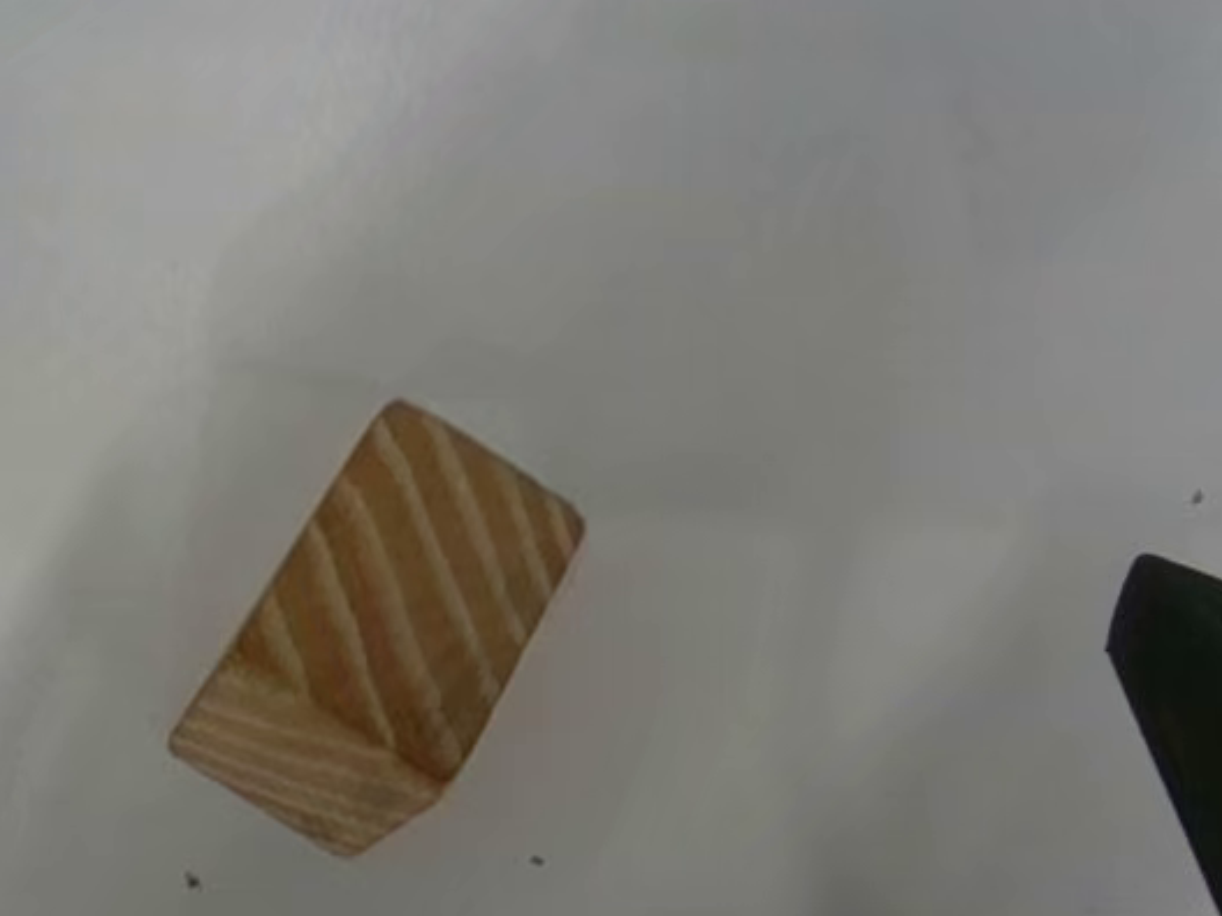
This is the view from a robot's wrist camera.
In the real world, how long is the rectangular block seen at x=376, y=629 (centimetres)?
4.7 centimetres.

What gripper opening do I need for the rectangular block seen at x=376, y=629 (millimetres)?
25 millimetres.

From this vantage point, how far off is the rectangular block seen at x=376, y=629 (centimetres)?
14.5 centimetres.

